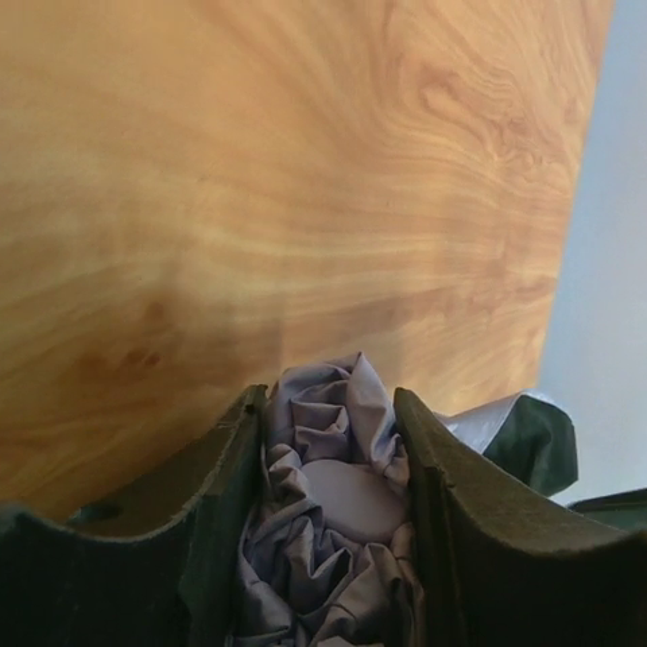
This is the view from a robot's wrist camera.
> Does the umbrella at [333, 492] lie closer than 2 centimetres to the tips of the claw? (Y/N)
N
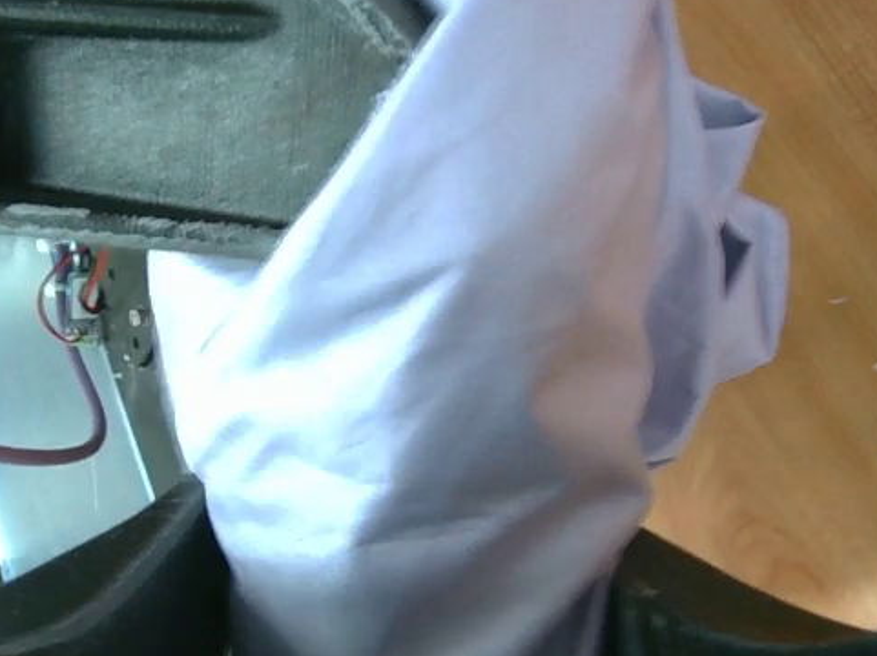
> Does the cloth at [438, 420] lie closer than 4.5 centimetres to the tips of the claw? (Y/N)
N
